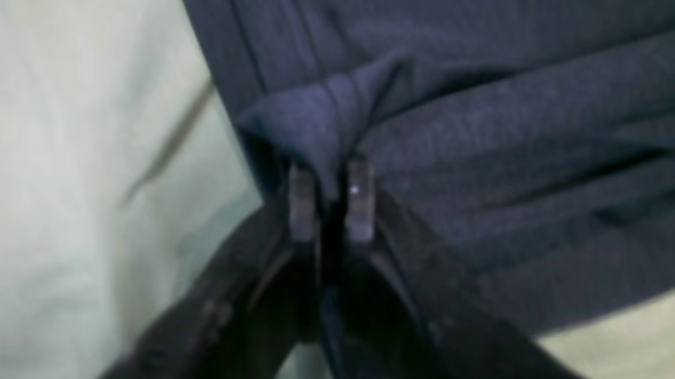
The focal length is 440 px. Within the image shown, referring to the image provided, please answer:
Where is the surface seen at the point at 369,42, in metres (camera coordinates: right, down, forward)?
(0.011, -0.048, 0.149)

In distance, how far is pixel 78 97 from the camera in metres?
0.157

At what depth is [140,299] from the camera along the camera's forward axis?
0.478ft

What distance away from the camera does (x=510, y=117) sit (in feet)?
0.462

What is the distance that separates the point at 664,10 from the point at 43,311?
238 mm

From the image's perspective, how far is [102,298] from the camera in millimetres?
146

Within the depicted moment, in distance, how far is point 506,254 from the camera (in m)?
0.143

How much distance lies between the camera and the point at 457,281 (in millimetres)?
75

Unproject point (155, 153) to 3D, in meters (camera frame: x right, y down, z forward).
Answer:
(-0.063, -0.012, 0.154)

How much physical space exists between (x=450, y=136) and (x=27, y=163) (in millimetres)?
144

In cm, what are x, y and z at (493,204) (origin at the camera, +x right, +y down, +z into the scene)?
(5.1, 0.5, 14.5)

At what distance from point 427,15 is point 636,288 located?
0.376 feet

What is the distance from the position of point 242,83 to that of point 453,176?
7.6 cm

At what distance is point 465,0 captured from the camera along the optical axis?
156 mm

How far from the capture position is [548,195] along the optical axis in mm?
145

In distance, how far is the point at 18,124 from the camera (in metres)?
0.155

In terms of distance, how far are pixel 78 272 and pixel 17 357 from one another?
0.113ft

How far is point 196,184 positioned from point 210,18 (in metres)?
0.057
